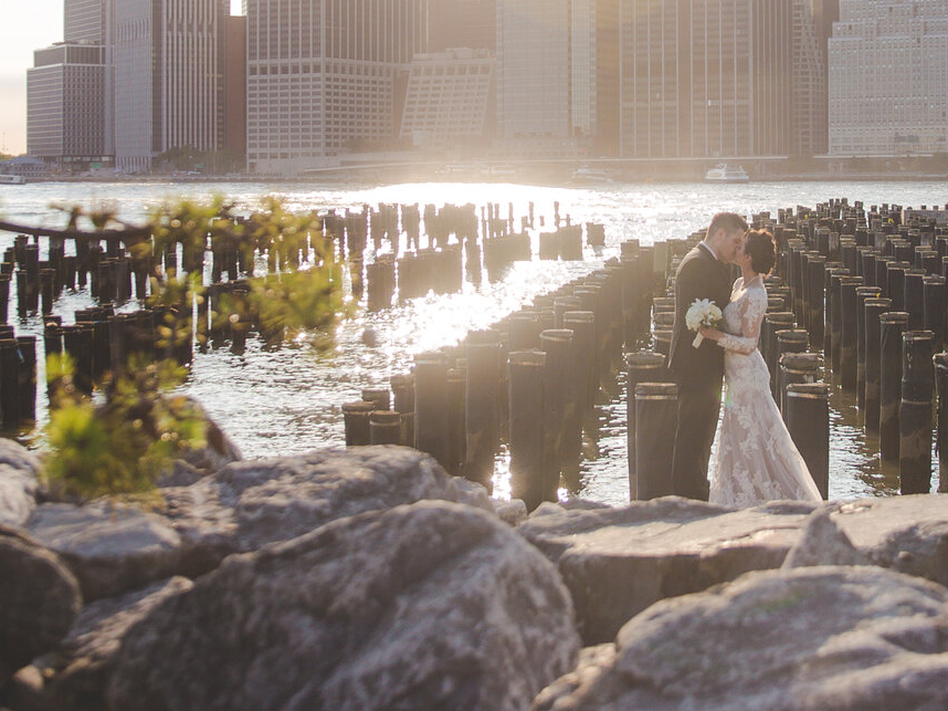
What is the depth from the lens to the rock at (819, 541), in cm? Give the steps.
Edges: (784, 561), (866, 561)
Actual span across the view: about 30.7 cm
Span in pixels = 866 - 784 = 82 px
Focal length: about 1450 px
Depth = focal length * actual span / span in pixels = 1450 * 30.7 / 82 = 542.9 cm
